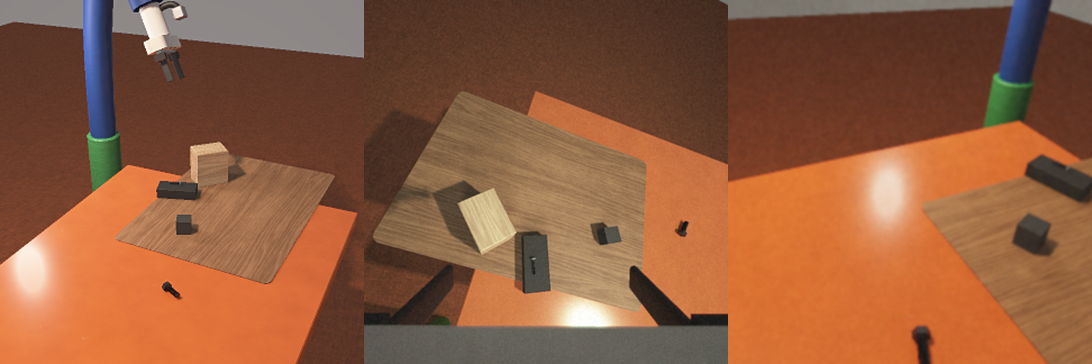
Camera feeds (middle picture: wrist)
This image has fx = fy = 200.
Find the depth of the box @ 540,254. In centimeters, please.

34.2 cm.

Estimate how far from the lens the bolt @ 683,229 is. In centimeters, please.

45.5 cm.

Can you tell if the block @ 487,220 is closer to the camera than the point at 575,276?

Yes.

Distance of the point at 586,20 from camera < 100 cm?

No.

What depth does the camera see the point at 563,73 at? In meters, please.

1.759 m.

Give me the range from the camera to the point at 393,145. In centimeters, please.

116.8 cm.

